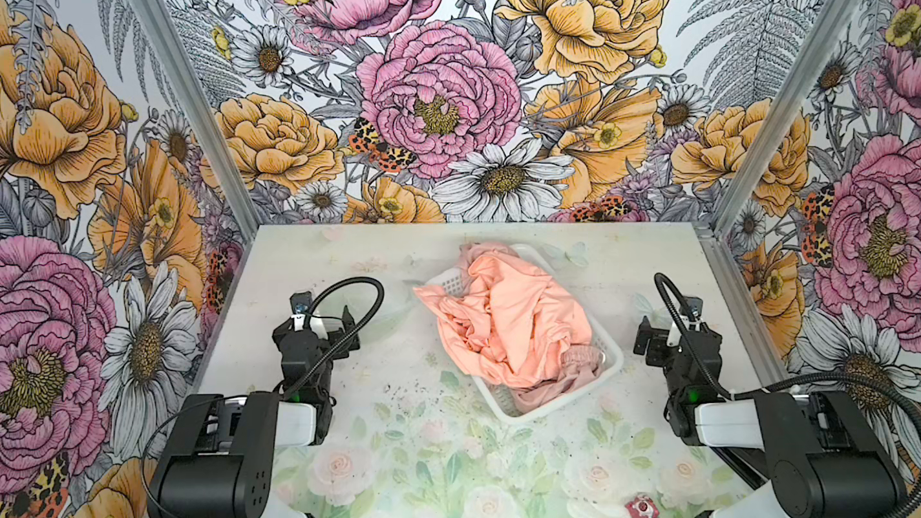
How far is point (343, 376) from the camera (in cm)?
97.2
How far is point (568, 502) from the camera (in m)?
0.830
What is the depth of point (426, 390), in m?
0.955
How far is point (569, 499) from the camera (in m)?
0.834
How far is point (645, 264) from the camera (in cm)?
116.8
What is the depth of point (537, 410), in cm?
82.5
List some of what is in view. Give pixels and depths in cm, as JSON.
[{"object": "small red white card", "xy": [642, 509], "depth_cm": 76.4}]
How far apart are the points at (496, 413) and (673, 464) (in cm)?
33.3
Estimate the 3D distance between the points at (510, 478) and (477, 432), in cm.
9.9
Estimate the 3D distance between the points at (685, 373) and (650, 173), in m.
0.577
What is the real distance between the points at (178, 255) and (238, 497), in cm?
67.0
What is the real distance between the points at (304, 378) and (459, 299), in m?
0.346
